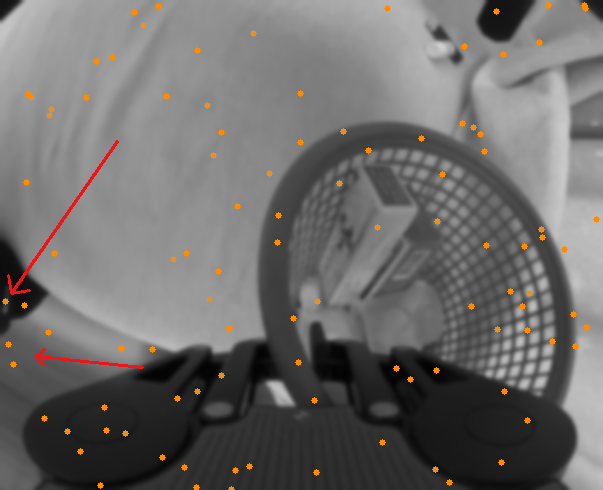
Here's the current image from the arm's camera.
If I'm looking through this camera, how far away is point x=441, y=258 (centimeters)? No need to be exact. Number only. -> 21
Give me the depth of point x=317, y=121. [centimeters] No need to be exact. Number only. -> 28
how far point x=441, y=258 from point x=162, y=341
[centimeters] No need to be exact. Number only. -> 29
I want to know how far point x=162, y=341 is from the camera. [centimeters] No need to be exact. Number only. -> 29
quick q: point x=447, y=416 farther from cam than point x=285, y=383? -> No.
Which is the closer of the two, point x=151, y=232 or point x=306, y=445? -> point x=306, y=445
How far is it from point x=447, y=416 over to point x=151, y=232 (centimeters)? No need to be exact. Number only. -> 28
